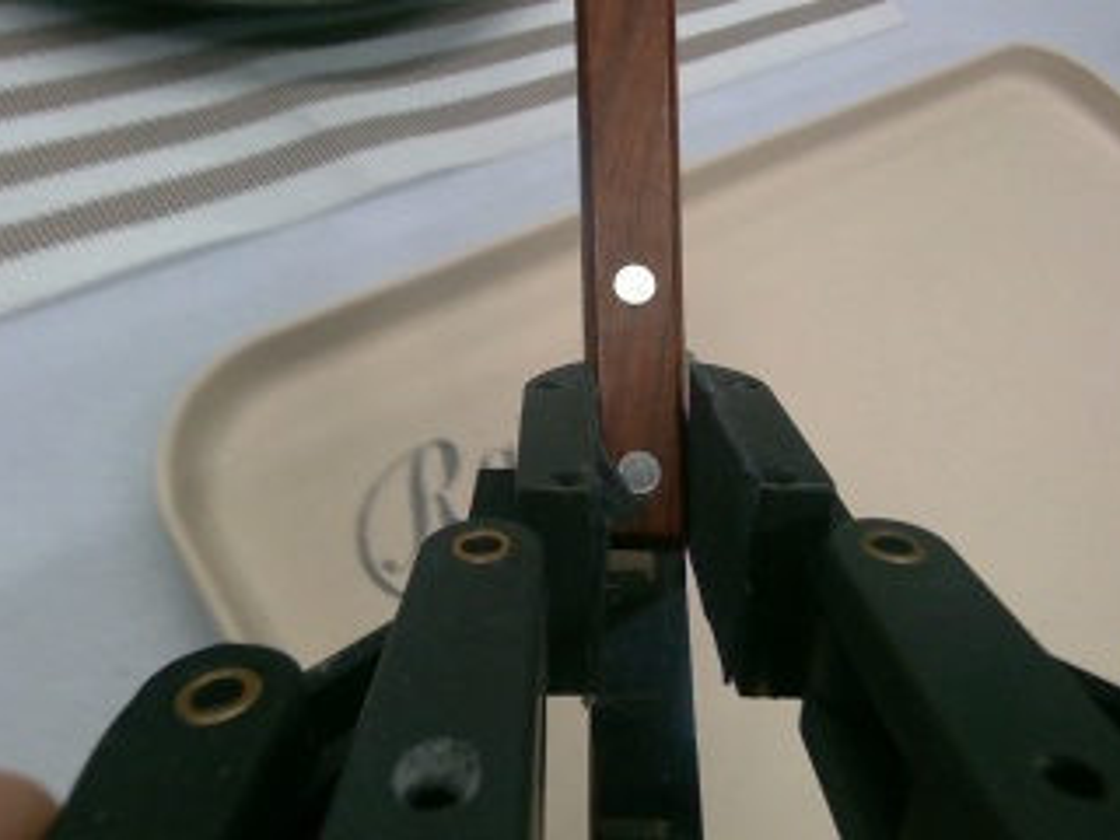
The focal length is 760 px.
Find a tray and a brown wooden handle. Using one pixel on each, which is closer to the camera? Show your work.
Tray: pixel (999, 288), depth ≈ 24.4 cm
Brown wooden handle: pixel (617, 204), depth ≈ 9.9 cm
Comparison: 9.9 < 24.4
Answer: brown wooden handle
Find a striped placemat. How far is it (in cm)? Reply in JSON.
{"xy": [64, 138], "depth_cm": 19.3}
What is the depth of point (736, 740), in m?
0.158
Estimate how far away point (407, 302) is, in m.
0.180
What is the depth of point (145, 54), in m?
0.213
